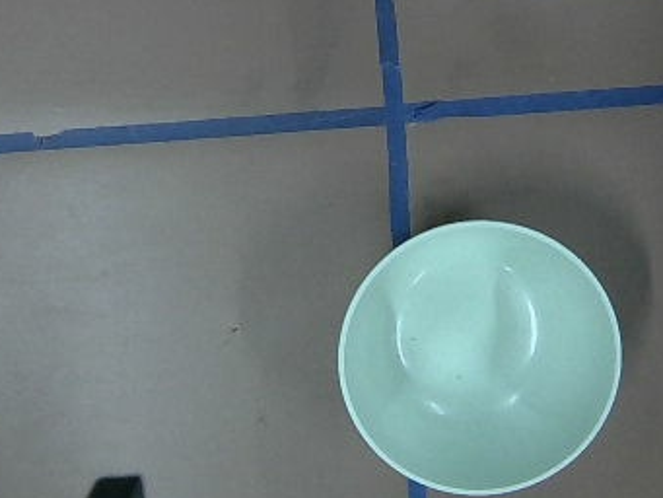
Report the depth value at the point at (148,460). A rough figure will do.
The point at (148,460) sits about 511 mm away.
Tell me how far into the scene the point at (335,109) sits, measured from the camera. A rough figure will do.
Around 465 mm.
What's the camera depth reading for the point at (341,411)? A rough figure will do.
I'd say 501 mm.
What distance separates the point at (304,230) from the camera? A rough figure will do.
Depth: 480 mm.
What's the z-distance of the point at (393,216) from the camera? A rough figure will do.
Its depth is about 477 mm.
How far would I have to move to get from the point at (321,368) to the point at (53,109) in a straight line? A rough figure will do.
Close to 198 mm.
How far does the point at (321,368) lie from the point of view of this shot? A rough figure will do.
The point at (321,368) sits about 496 mm away.
